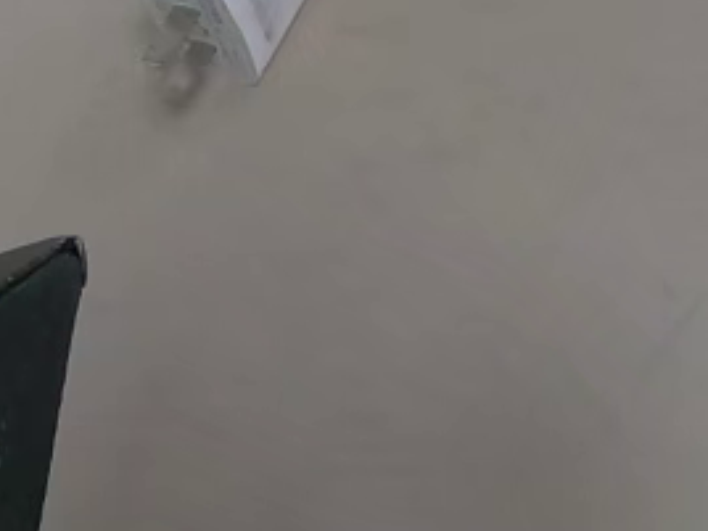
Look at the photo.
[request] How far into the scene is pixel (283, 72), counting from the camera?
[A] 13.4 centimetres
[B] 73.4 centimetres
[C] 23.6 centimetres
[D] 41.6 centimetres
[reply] [C]
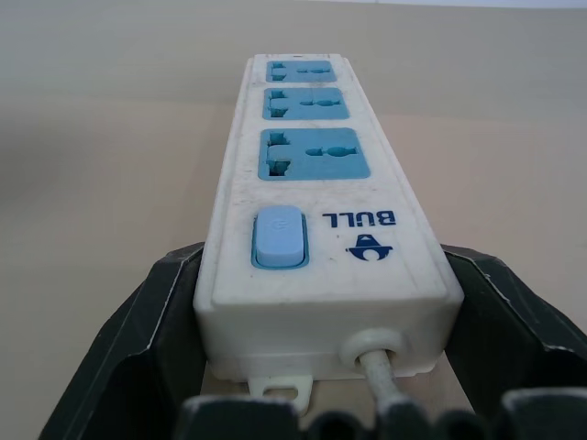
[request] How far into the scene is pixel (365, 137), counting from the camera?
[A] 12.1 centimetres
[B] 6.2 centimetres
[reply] [A]
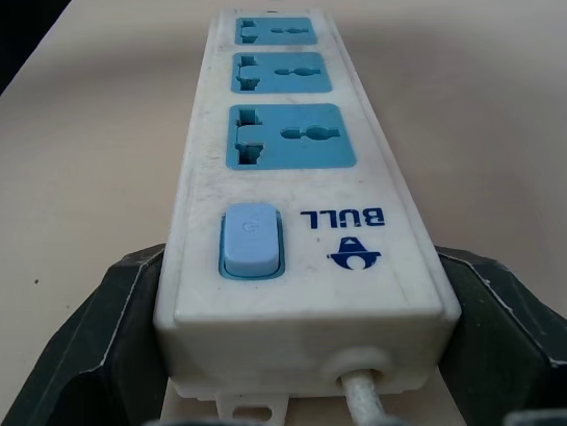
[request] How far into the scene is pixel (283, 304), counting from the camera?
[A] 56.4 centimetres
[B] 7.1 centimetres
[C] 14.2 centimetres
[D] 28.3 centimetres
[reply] [B]
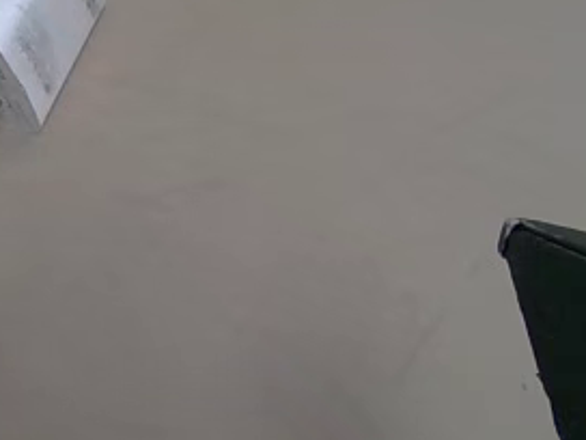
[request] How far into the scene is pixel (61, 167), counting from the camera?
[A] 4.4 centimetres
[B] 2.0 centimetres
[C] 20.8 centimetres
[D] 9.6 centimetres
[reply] [C]
